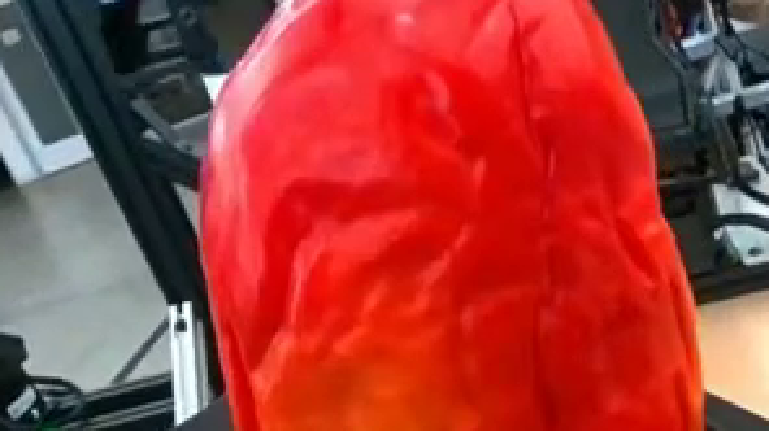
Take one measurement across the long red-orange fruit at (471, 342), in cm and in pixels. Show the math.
Actual span ≈ 4.6 cm
Edges: (230, 386), (692, 302)
Span in pixels = √((692 - 230)² + (386 - 302)²) = 470 px
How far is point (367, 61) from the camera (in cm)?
7.1
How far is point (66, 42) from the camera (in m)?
0.573
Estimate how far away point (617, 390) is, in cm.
7.6
